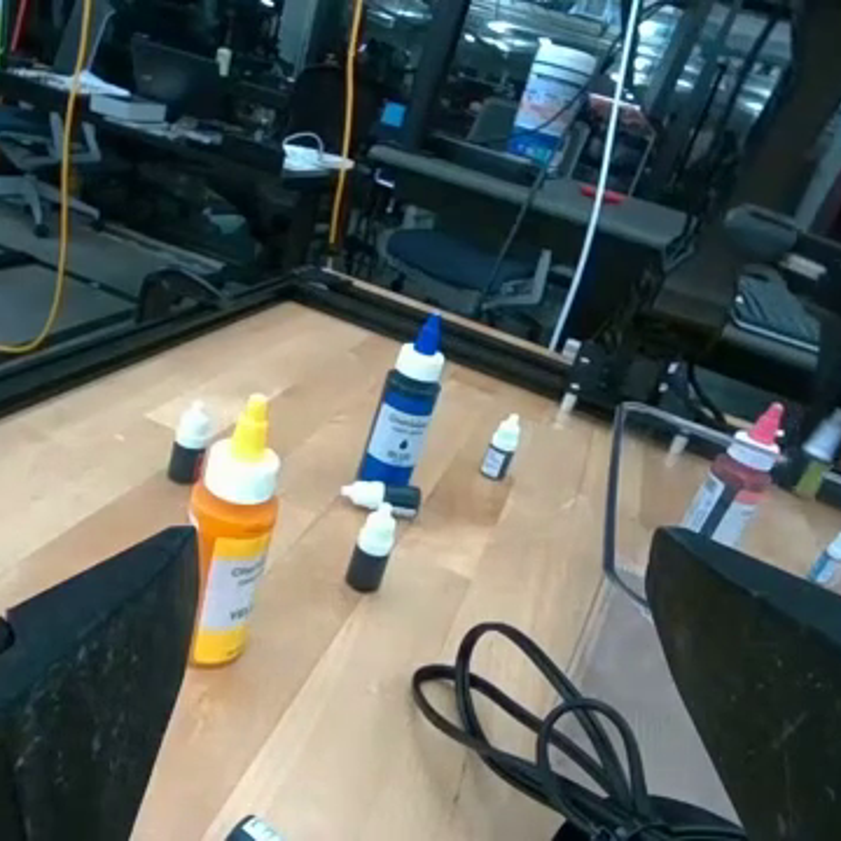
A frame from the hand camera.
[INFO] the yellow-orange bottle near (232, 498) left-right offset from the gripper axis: left: 5 cm
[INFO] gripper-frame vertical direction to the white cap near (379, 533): down
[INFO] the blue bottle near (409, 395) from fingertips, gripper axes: right: 3 cm, down: 8 cm and forward: 33 cm
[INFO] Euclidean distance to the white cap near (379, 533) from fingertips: 29 cm
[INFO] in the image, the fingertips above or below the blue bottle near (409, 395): below
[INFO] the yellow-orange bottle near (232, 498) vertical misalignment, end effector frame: down: 7 cm
